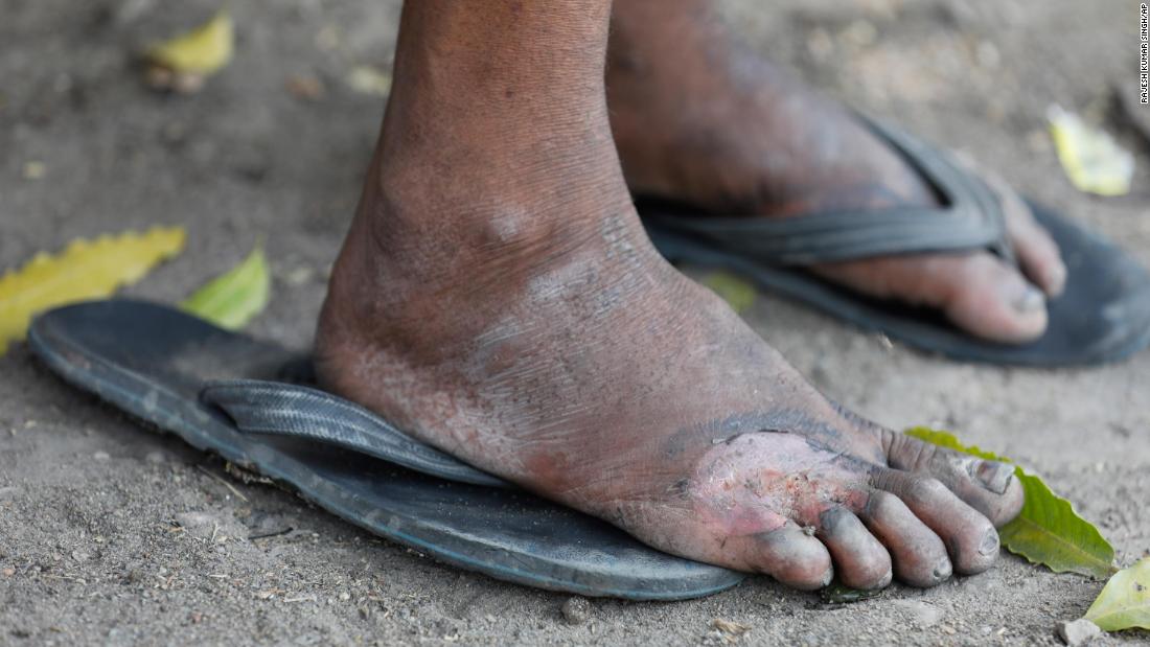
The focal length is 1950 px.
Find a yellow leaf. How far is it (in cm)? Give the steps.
Position in the image: (1090, 155)
Edge pixels: (1049, 111), (1127, 192)
Span in the image = √((1127 − 1049)² + (192 − 111)²) = 112 px
True span ≈ 5.1 cm
Distance from the camera = focal length × true span ÷ span in the image = 1950 × 5.1 ÷ 112 = 88.8 cm
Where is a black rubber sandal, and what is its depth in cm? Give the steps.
Position in the image: (345, 455)
Edge pixels: (41, 318), (725, 587)
Span in the image = √((725 − 41)² + (587 − 318)²) = 735 px
True span ≈ 21.7 cm
Distance from the camera = focal length × true span ÷ span in the image = 1950 × 21.7 ÷ 735 = 57.6 cm
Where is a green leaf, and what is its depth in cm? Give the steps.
Position in the image: (1042, 522)
Edge pixels: (916, 428), (1108, 575)
Span in the image = √((1108 − 916)² + (575 − 428)²) = 242 px
True span ≈ 7.1 cm
Distance from the camera = focal length × true span ÷ span in the image = 1950 × 7.1 ÷ 242 = 57.2 cm
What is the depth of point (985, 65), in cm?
94.2
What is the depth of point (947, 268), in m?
0.702
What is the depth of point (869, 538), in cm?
54.7
